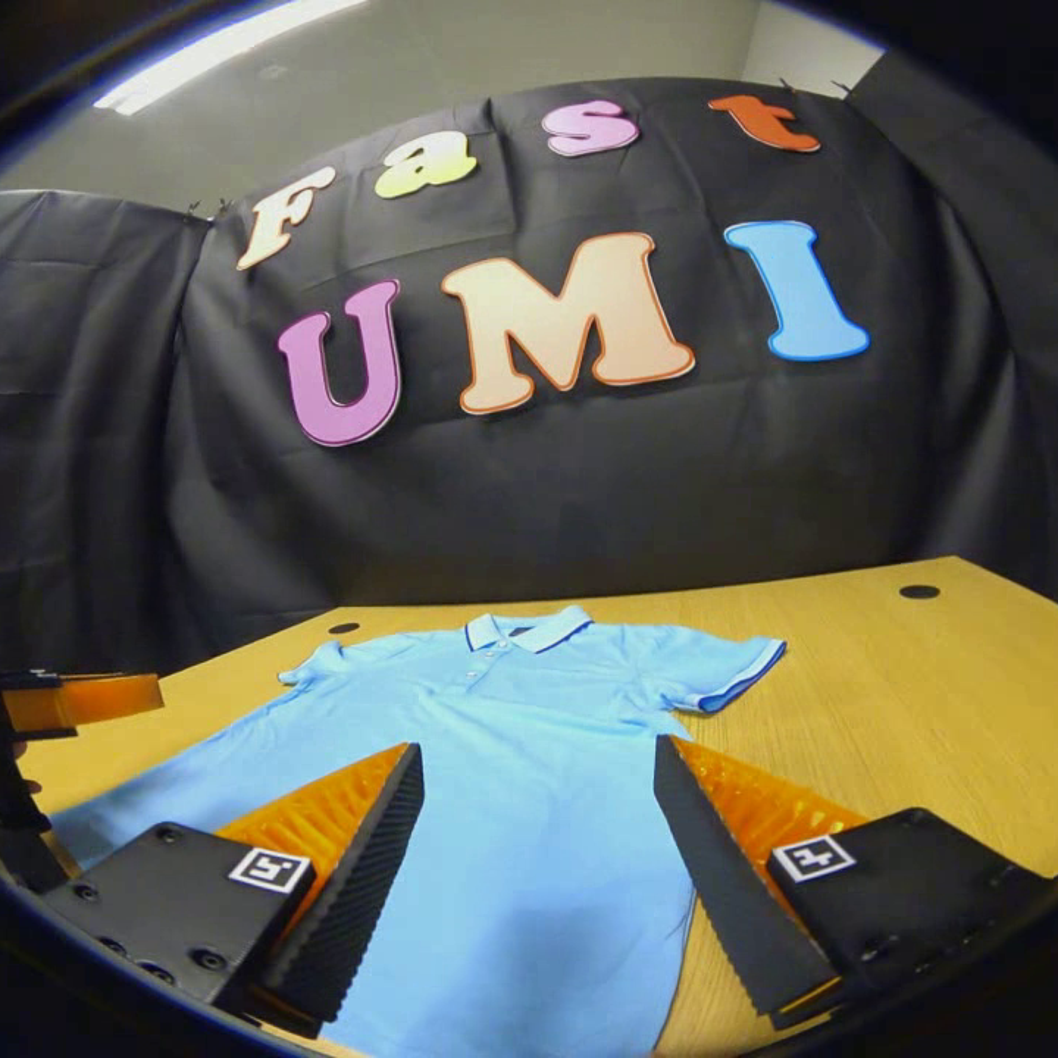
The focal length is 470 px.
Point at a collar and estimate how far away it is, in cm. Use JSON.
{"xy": [566, 622], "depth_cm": 56.6}
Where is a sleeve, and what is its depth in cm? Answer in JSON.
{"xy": [703, 666], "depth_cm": 39.6}
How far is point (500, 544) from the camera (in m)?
0.745
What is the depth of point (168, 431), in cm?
86.8
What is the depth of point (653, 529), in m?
0.677
